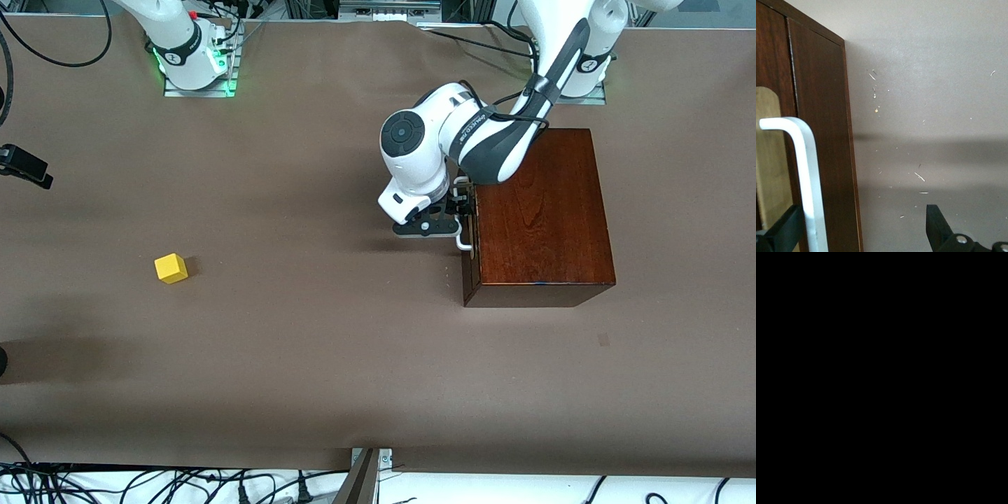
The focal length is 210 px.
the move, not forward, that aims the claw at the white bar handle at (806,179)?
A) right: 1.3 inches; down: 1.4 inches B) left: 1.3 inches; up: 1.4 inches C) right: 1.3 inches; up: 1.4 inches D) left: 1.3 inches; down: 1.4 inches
B)
